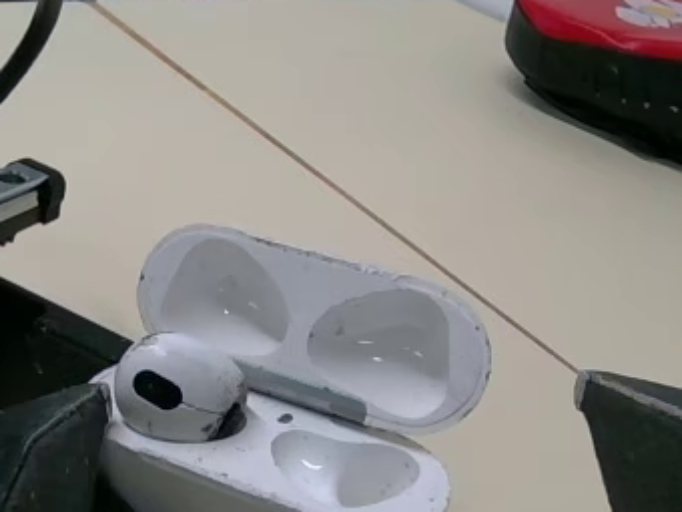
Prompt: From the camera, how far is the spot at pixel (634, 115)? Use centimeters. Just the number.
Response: 51.2

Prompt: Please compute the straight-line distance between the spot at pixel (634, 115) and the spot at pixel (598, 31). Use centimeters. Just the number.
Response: 5.8

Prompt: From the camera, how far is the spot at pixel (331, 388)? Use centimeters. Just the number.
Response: 10.8

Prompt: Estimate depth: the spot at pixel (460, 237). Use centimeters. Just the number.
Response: 37.5

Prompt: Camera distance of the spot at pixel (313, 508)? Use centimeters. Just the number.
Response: 8.9

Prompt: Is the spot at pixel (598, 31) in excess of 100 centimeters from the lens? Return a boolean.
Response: false

